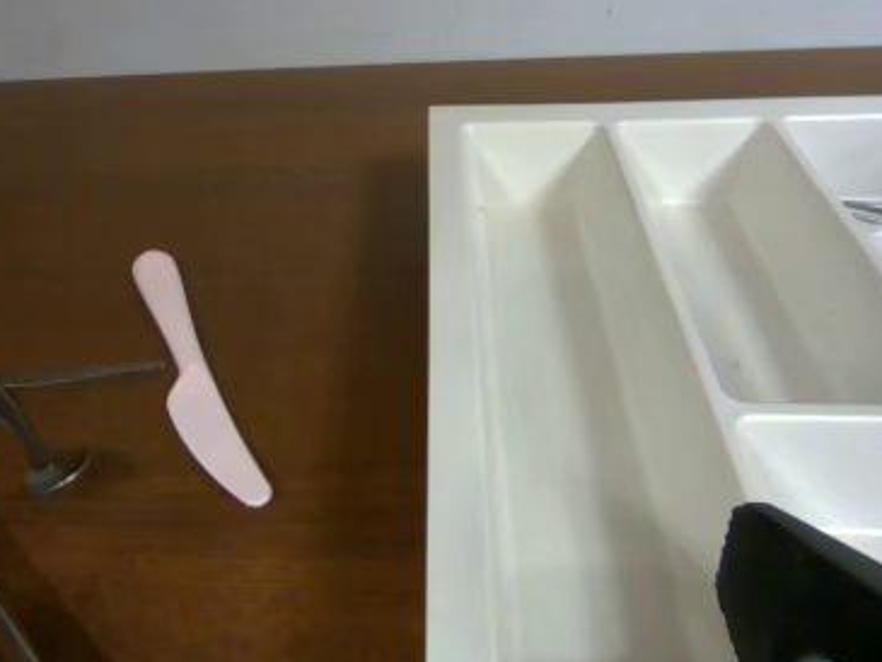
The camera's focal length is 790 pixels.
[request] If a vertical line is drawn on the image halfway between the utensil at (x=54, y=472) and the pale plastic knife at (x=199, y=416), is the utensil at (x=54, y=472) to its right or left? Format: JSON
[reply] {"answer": "left"}
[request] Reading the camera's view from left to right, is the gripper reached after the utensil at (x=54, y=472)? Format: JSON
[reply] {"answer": "yes"}
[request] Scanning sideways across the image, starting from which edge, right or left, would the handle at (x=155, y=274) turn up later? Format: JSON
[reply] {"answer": "right"}
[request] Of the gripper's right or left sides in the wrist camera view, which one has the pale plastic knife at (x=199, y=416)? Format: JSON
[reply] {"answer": "left"}
